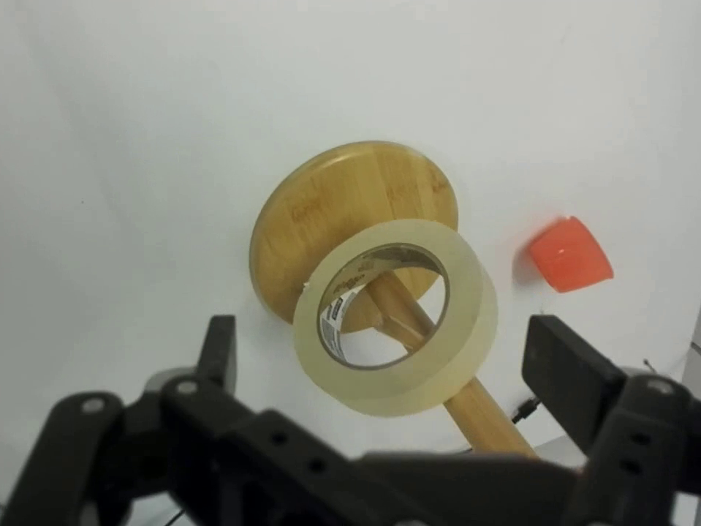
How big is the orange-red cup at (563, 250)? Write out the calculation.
Real size ≈ 5.7 cm
Opposite edges: (546, 227), (589, 286)
Apparent size = √((589 − 546)² + (286 − 227)²) = 73 px
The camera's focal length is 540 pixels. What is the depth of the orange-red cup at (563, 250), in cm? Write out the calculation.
Distance = focal length × real size / apparent size = 540 × 5.7 / 73 = 42.2 cm
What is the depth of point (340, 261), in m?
0.34
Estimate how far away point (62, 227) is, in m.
0.35
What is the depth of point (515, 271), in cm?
47.1
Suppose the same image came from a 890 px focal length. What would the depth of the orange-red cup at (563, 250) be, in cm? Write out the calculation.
Distance = focal length × real size / apparent size = 890 × 5.7 / 73 = 69.5 cm
